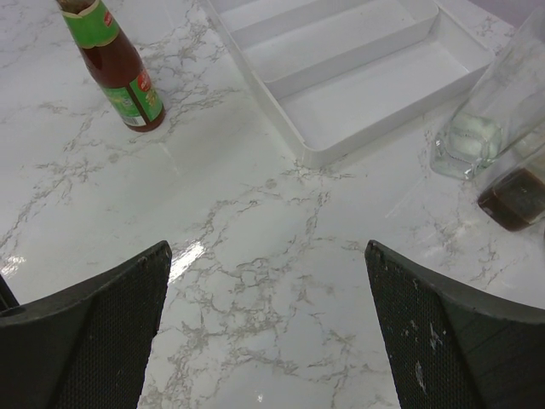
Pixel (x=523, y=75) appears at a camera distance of 10 in.
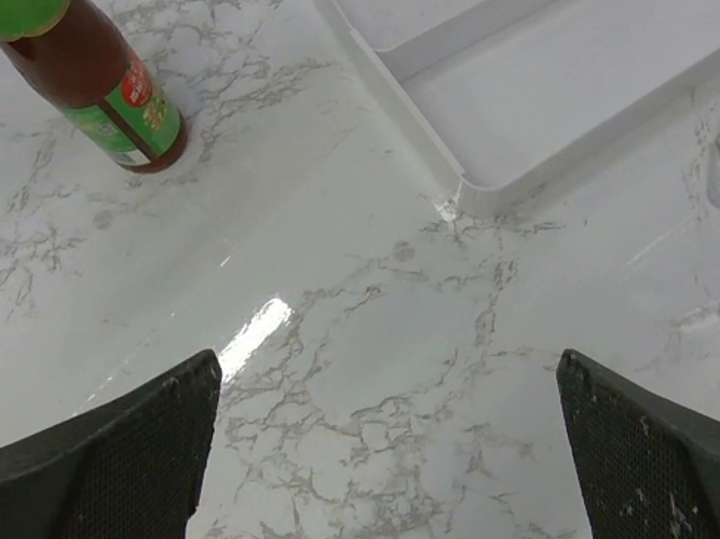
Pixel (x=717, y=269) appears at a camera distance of 13 in.
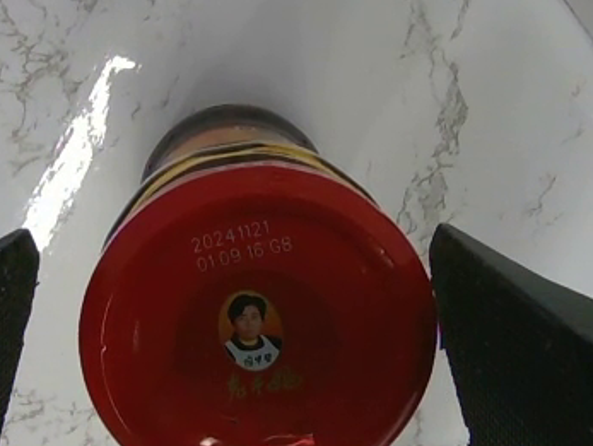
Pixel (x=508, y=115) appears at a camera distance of 10 in.
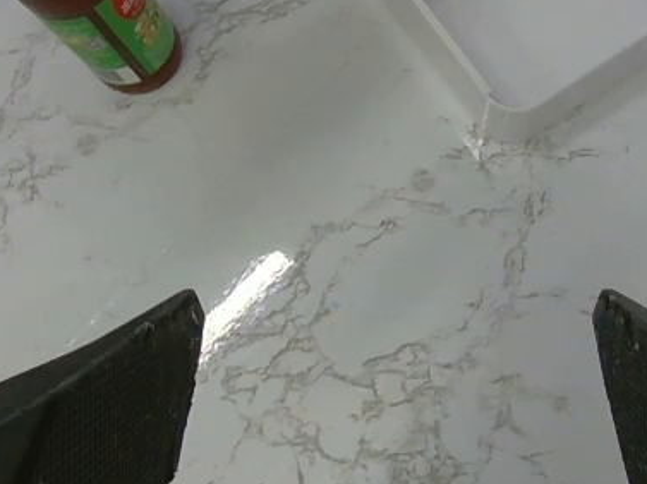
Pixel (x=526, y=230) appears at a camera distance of 14 in.
